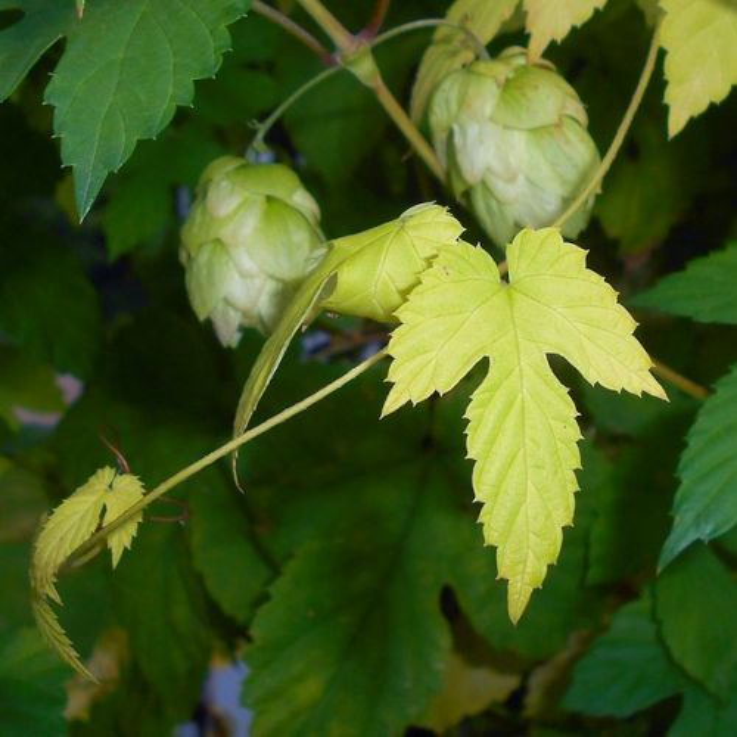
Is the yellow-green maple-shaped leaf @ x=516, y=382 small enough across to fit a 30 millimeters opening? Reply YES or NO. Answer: NO
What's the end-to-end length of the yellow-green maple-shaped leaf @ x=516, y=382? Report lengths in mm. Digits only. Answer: 60
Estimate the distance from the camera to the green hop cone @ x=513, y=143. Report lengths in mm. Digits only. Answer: 310
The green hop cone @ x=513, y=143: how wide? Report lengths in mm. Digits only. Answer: 28
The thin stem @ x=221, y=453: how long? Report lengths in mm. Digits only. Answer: 66
